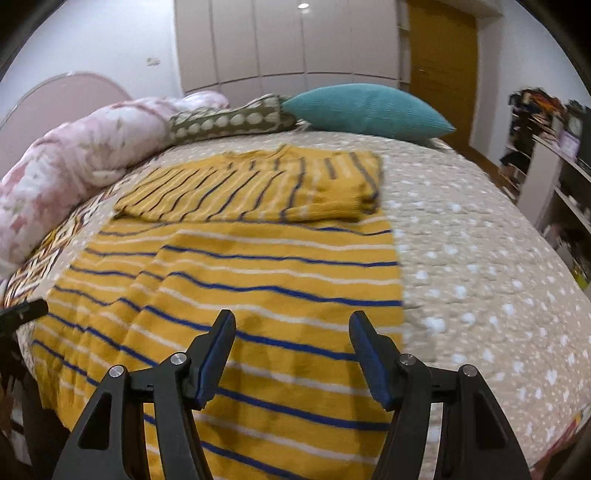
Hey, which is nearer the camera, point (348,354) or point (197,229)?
point (348,354)

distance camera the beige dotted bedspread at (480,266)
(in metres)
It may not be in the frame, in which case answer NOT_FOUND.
0.178 metres

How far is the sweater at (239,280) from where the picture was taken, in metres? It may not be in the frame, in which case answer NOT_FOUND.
0.181 metres

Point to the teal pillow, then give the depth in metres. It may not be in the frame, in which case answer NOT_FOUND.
(366,106), 0.436 metres

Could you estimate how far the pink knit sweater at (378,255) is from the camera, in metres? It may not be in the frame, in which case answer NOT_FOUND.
NOT_FOUND

